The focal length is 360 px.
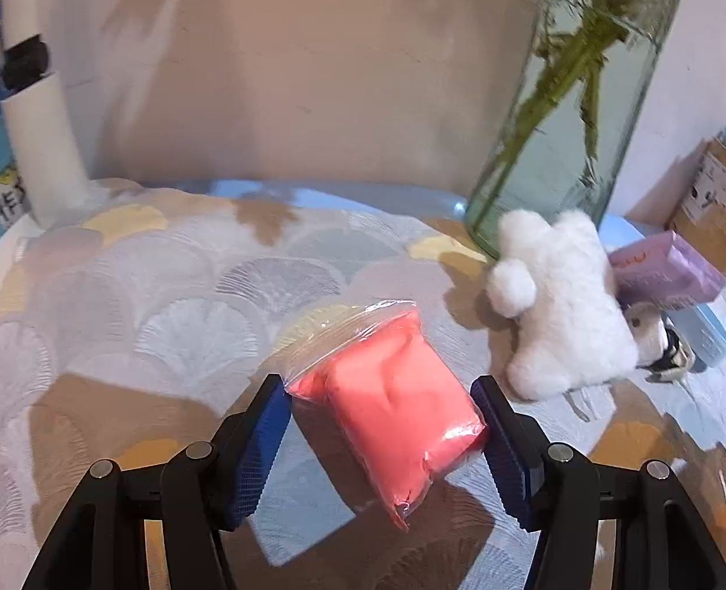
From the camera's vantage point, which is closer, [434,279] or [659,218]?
[434,279]

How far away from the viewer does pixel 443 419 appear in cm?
9.9

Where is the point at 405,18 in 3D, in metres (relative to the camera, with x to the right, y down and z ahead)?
(0.023, -0.164, 0.164)

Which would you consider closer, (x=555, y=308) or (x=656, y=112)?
(x=555, y=308)

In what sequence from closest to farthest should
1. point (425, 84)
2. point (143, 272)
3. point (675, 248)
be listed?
point (675, 248), point (143, 272), point (425, 84)

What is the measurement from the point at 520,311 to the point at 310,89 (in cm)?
18.1

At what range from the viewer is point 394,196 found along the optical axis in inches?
9.16

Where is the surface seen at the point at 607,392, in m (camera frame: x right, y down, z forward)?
(0.120, 0.049, 0.142)

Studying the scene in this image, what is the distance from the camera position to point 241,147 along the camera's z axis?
0.741 ft

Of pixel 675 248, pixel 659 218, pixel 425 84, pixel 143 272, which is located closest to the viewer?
pixel 675 248

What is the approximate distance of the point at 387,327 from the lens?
0.392 ft

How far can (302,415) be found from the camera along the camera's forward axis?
123 millimetres

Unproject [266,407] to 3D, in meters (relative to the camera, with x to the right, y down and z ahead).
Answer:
(-0.029, 0.033, 0.100)

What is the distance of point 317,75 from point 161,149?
128 millimetres

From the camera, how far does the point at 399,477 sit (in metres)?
0.094

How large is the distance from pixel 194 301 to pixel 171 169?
149 mm

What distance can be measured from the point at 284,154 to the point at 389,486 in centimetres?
21.6

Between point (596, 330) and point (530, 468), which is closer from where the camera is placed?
point (530, 468)

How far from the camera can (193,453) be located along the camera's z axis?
7.5 centimetres

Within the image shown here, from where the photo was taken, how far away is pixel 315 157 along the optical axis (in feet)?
0.768

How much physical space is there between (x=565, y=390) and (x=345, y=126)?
202 mm

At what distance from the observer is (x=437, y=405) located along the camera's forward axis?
0.336 ft

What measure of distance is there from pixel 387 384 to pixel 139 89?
0.819 feet
